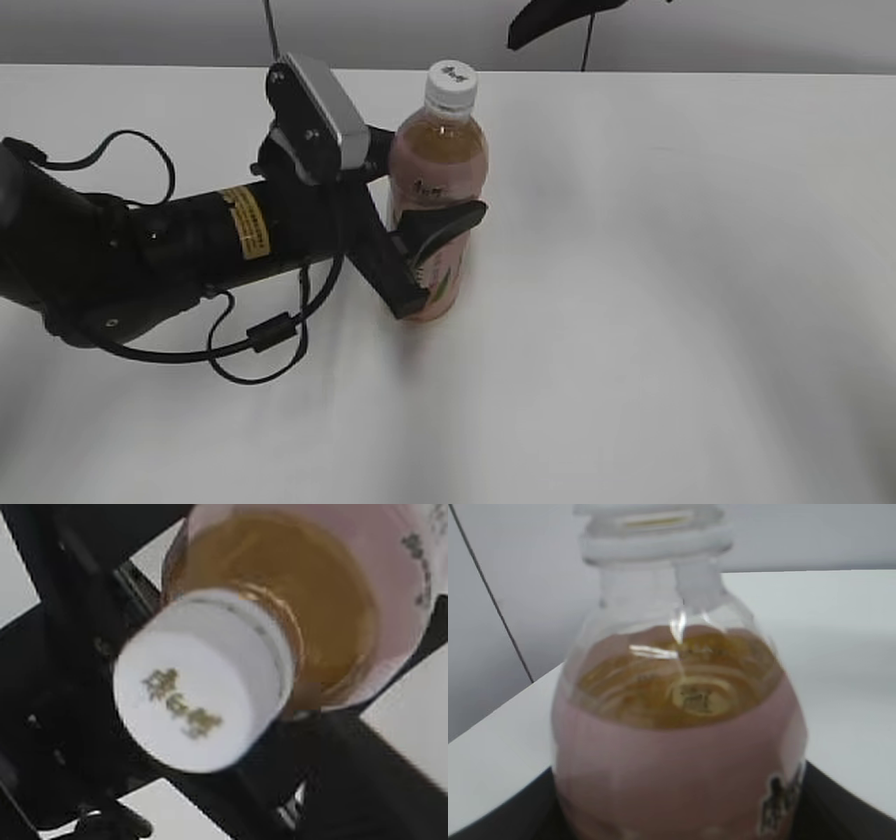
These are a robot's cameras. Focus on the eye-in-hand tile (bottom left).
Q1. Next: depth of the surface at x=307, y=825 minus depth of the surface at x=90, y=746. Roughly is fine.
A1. -4 inches.

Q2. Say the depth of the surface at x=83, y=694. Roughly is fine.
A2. 8 inches.

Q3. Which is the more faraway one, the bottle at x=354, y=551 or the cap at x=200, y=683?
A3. The bottle.

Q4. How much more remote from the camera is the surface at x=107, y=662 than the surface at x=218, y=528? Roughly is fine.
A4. 2 inches.

